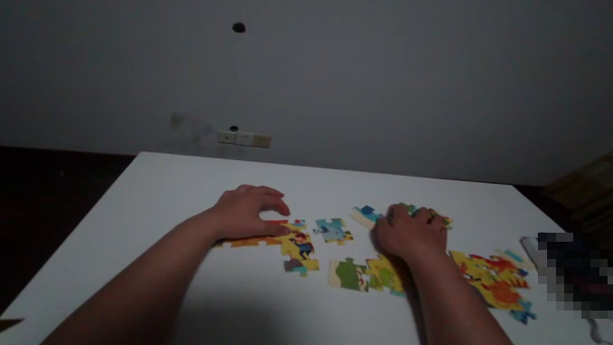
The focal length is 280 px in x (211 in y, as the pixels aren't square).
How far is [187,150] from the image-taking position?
132.2 cm

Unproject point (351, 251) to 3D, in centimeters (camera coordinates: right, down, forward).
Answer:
(6.9, 16.5, 44.2)

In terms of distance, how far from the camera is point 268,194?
1.534ft

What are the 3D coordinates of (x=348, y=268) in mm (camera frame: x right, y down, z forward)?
(61, 186, 413)

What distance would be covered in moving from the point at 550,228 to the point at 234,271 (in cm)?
65.5

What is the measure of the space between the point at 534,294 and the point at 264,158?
1.243 m

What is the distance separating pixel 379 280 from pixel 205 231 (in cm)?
26.0

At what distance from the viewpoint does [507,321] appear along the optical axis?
1.291ft

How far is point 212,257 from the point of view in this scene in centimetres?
39.0

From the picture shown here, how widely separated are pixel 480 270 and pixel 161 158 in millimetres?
630

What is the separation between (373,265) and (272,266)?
153 mm

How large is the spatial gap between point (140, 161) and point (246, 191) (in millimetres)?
253

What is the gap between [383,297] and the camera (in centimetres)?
38.5

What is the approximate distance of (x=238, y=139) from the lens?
1.361 meters

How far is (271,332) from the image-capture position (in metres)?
0.313

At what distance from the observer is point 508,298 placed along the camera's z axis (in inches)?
16.54

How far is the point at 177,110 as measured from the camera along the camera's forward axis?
1228 mm

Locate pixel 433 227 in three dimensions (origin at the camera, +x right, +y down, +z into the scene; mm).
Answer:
(205, 118, 457)
